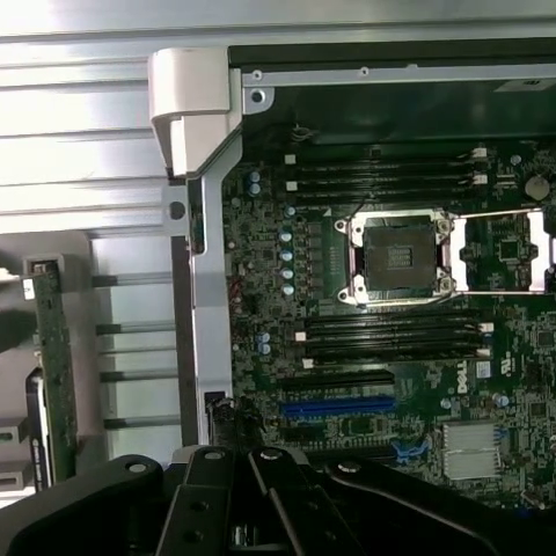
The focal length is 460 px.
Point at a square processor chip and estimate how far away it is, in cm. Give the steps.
Location: (400, 251)
Edge pixels: (364, 258), (436, 256)
Size in the image = √((436 - 364)² + (258 - 256)²) = 72 px
Actual size ≈ 5.8 cm
Distance = focal length · actual size / size in the image = 460 · 5.8 / 72 = 37.1 cm
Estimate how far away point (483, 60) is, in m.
0.210
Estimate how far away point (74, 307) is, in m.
0.370
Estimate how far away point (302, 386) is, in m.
0.359
